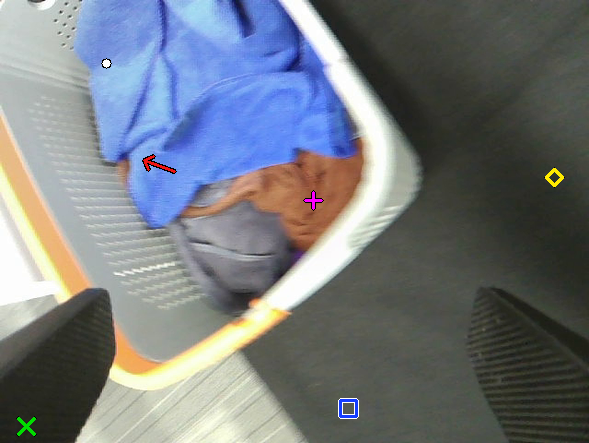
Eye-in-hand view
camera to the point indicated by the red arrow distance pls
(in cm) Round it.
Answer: around 44 cm
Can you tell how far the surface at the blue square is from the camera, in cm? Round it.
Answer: around 45 cm
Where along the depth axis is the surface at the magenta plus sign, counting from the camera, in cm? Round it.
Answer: around 39 cm
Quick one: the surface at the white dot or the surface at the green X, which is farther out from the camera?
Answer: the surface at the white dot
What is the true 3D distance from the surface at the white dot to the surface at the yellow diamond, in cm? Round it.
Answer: around 44 cm
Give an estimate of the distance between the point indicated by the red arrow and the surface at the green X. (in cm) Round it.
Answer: around 38 cm
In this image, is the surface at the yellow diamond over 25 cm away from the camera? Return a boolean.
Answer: true
